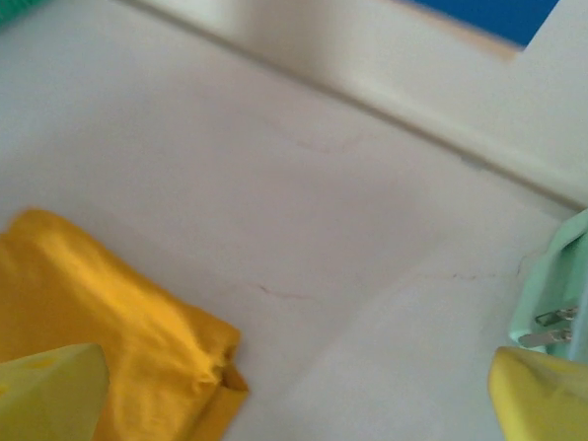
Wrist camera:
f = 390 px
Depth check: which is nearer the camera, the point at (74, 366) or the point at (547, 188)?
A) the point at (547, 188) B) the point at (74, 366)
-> B
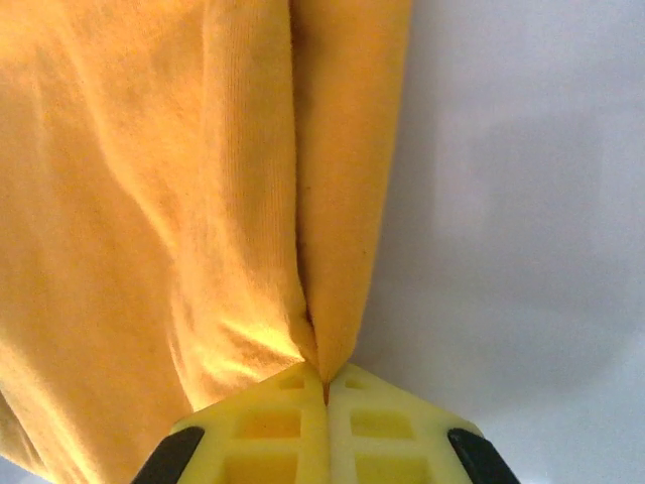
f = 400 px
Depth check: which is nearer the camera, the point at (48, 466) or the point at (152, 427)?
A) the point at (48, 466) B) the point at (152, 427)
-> B
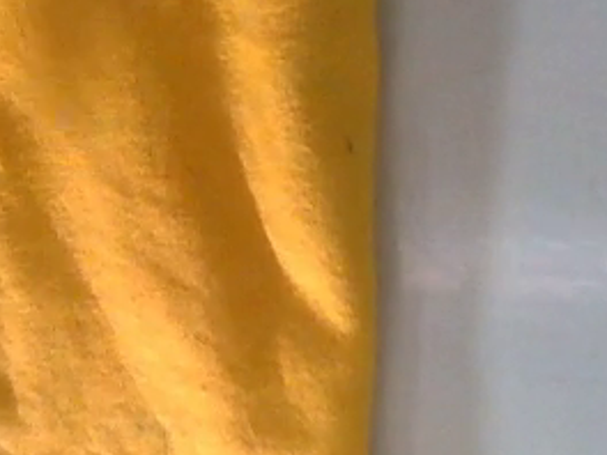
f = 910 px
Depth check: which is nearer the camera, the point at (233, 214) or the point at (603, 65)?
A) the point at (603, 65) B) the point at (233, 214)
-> A
